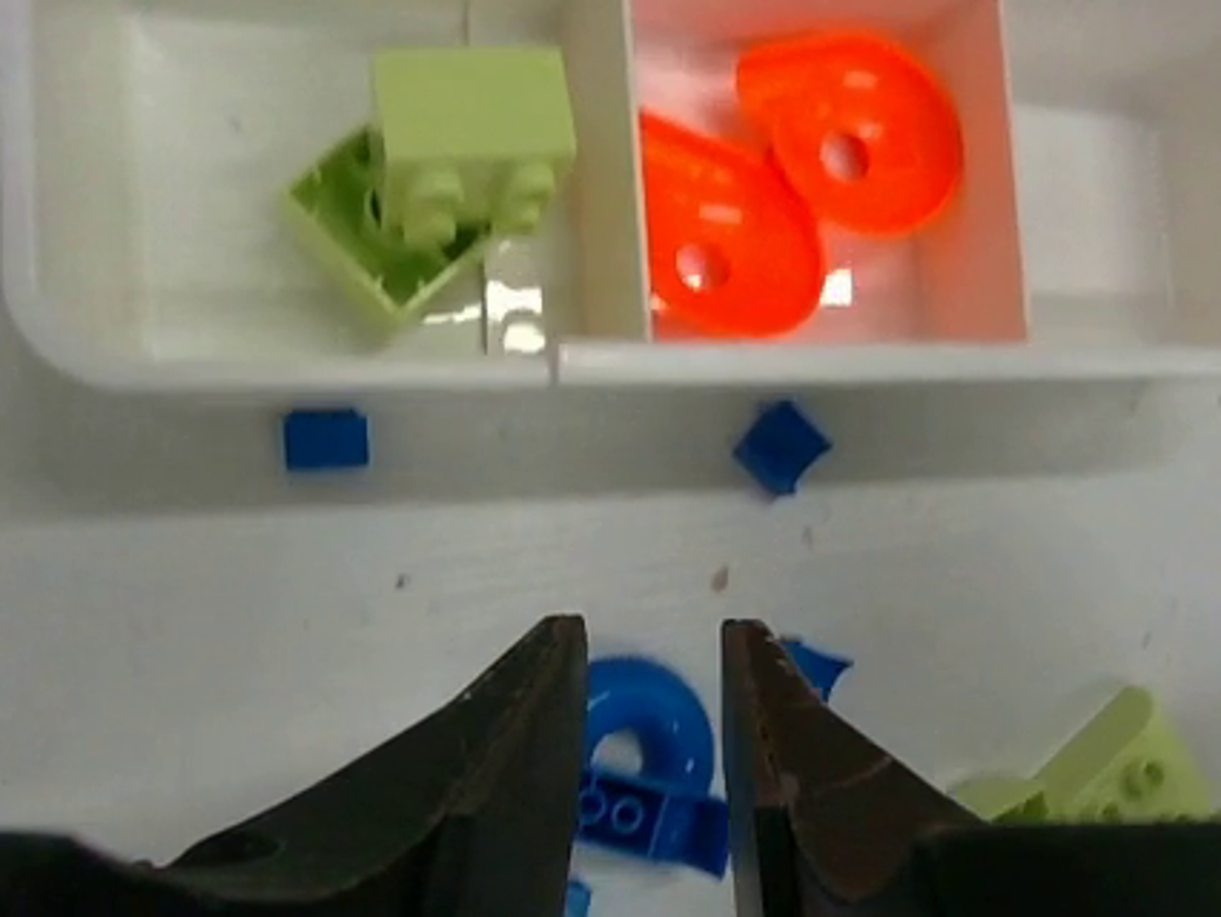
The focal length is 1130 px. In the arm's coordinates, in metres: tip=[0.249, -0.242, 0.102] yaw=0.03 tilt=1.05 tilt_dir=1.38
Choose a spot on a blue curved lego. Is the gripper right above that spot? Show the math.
Blue curved lego: at (637, 818)
Where the gripper would land: (519, 648)
Offset right in the picture ≈ 0.020 m
Offset up in the picture ≈ -0.034 m
Picture right, in the arm's axes = (cos(yaw), sin(yaw)) = (cos(0.03), sin(0.03)) = (1.000, 0.030)
Picture up, in the arm's axes = (-sin(yaw), cos(yaw)) = (-0.030, 1.000)
Move = offset right × picture right + offset up × picture up = 0.020 × (1.000, 0.030) + (-0.034) × (-0.030, 1.000) = (0.021, -0.033) m
Target = tip + move = (0.249, -0.242) + (0.021, -0.033) = (0.270, -0.275) m
Distance to move = √(0.021² + (-0.033)²) = 0.039 m
Lined up (within 0.02 m)? 0.039 ≥ 0.02, so no
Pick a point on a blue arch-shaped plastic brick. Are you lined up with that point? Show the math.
Blue arch-shaped plastic brick: at (643, 703)
Where the gripper would land: (519, 648)
Offset right in the picture ≈ 0.024 m
Offset up in the picture ≈ -0.011 m
Picture right, in the arm's axes = (cos(yaw), sin(yaw)) = (cos(0.03), sin(0.03)) = (1.000, 0.030)
Picture up, in the arm's axes = (-sin(yaw), cos(yaw)) = (-0.030, 1.000)
Move = offset right × picture right + offset up × picture up = 0.024 × (1.000, 0.030) + (-0.011) × (-0.030, 1.000) = (0.024, -0.010) m
Target = tip + move = (0.249, -0.242) + (0.024, -0.010) = (0.273, -0.252) m
Distance to move = √(0.024² + (-0.010)²) = 0.026 m
Lined up (within 0.02 m)? 0.026 ≥ 0.02, so no
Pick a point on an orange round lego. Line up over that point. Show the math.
Orange round lego: at (861, 124)
Where the gripper would land: (519, 648)
Offset right in the picture ≈ 0.069 m
Offset up in the picture ≈ 0.116 m
Picture right, in the arm's axes = (cos(yaw), sin(yaw)) = (cos(0.03), sin(0.03)) = (1.000, 0.030)
Picture up, in the arm's axes = (-sin(yaw), cos(yaw)) = (-0.030, 1.000)
Move = offset right × picture right + offset up × picture up = 0.069 × (1.000, 0.030) + 0.116 × (-0.030, 1.000) = (0.066, 0.118) m
Target = tip + move = (0.249, -0.242) + (0.066, 0.118) = (0.315, -0.124) m
Distance to move = √(0.066² + 0.118²) = 0.135 m
Lined up before moving (within 0.02 m)? 0.135 ≥ 0.02, so no
